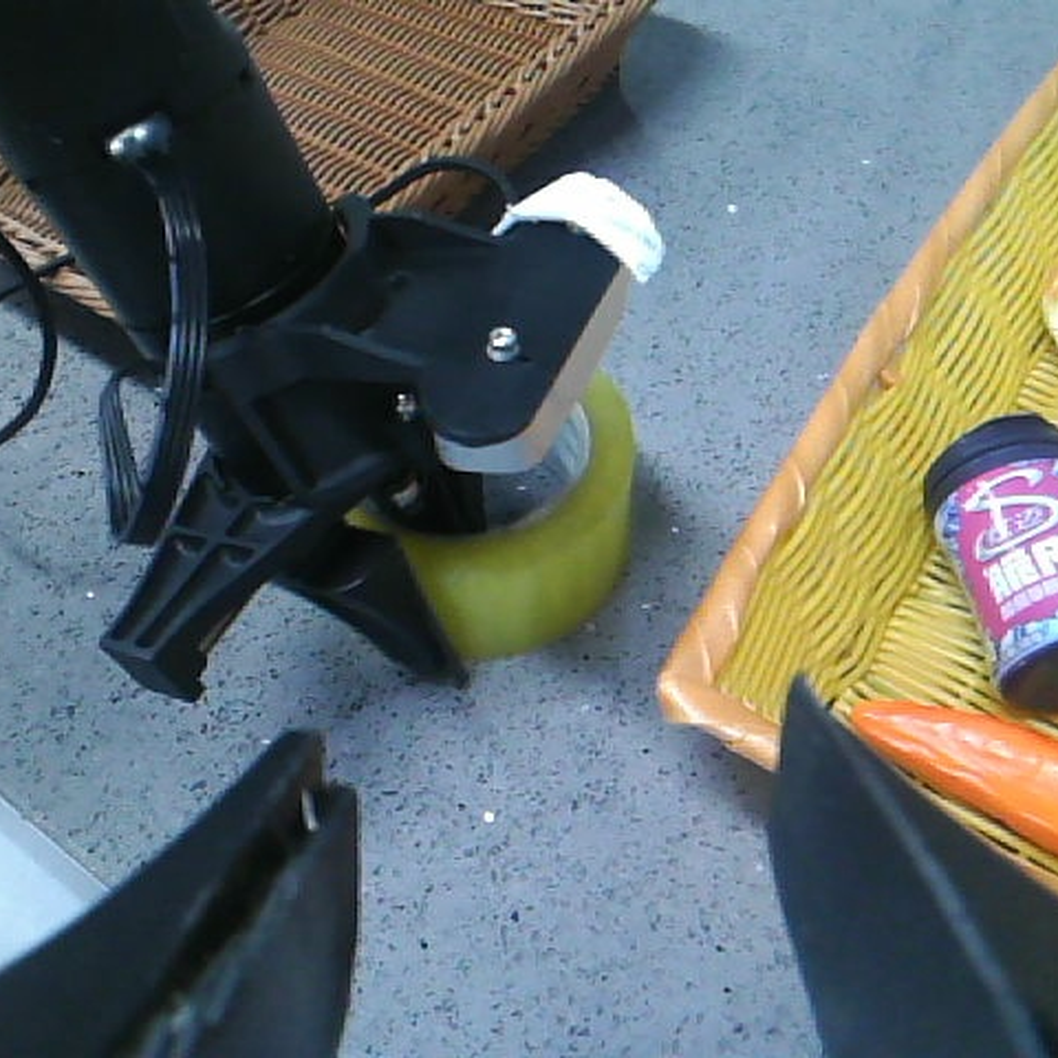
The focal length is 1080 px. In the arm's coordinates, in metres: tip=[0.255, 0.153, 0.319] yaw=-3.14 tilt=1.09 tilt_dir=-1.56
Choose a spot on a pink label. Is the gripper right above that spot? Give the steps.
Pink label: at (1023, 530)
Where the gripper would land: below the picture
Error right in the picture ≈ 0.132 m
Error up in the picture ≈ 0.150 m
Picture right, in the arm's axes = (cos(yaw), sin(yaw)) = (cos(-3.14), sin(-3.14)) = (-1.000, -0.002)
Picture up, in the arm's axes = (-sin(yaw), cos(yaw)) = (0.002, -1.000)
Move = error right · picture right + error up · picture up = 0.132 · (-1.000, -0.002) + 0.150 · (0.002, -1.000) = (-0.132, -0.150) m
Goal = tip + move = (0.255, 0.153) + (-0.132, -0.150) = (0.123, 0.003) m
Distance to move = √((-0.132)² + (-0.150)²) = 0.200 m
Lined up (within 0.02 m)? 0.200 ≥ 0.02, so no
